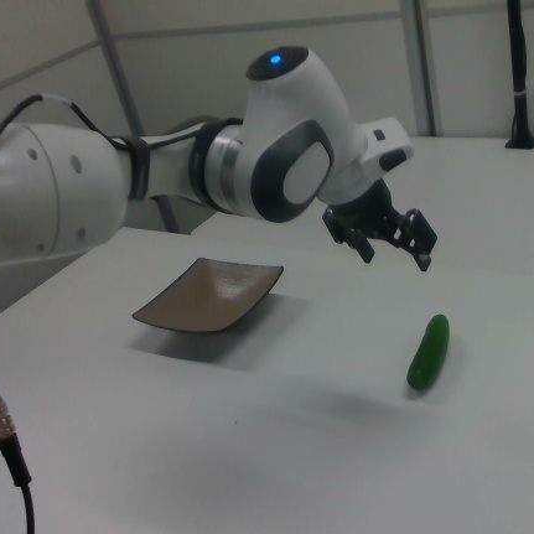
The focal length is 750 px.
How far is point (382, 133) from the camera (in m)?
0.876
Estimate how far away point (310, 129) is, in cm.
77.3
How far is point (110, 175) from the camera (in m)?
0.608
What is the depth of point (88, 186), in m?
0.590
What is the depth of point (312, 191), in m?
0.787
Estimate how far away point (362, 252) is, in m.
1.033
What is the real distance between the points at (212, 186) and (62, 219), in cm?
22.6
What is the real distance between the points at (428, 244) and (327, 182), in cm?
16.7
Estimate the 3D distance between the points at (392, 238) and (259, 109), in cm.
26.3
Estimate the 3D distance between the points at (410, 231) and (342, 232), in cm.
13.5
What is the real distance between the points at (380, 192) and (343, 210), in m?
0.050
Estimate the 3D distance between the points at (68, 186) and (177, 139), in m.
0.245
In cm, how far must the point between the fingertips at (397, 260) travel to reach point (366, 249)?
4.7
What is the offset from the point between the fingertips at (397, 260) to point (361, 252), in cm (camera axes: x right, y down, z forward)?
-4.9, -1.2, 0.2
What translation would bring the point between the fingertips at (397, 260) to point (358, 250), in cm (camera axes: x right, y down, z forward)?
-5.3, -1.3, -0.2
